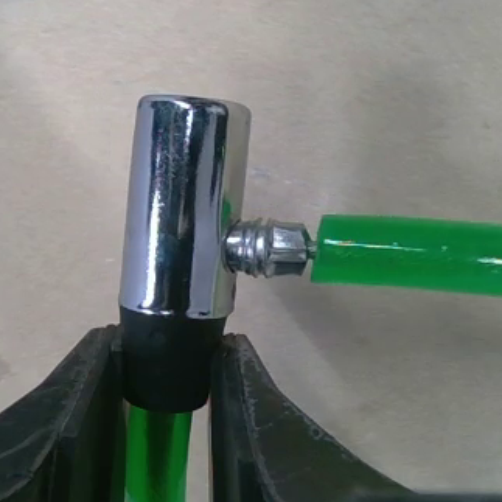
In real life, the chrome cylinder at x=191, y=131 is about 3.9cm long.
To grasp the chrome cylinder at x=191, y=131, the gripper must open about 2.1cm.
